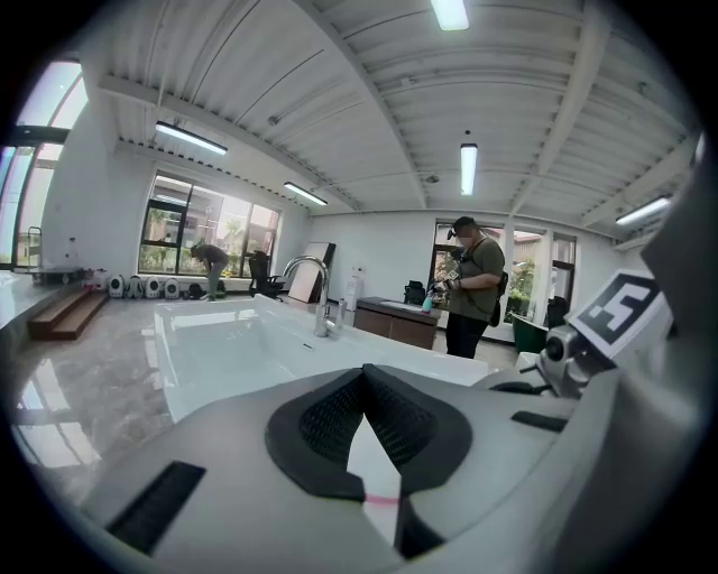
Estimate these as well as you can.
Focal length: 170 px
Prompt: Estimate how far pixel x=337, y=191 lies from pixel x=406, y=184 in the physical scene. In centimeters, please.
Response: 148.8 centimeters.

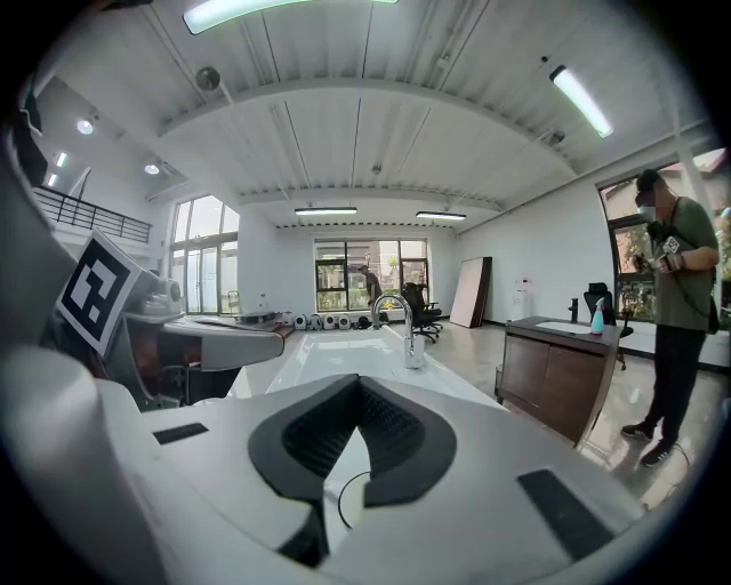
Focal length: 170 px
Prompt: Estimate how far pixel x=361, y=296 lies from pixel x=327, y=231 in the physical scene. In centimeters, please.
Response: 192.0 centimeters.

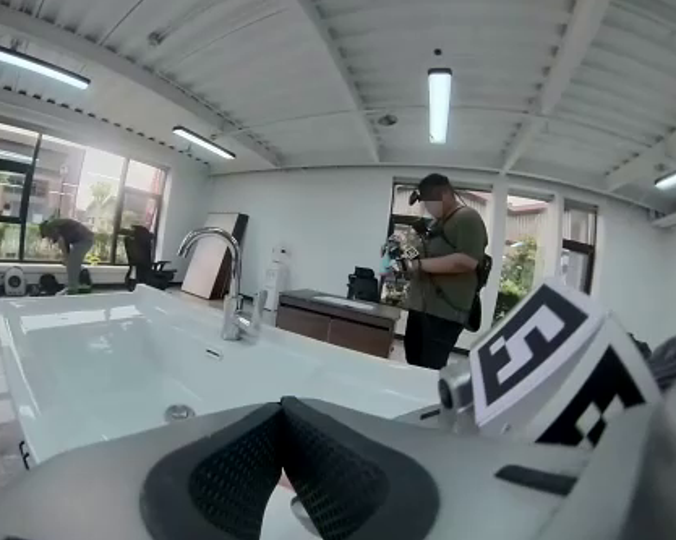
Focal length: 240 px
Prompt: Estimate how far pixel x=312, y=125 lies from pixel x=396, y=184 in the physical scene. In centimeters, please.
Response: 155.5 centimeters.

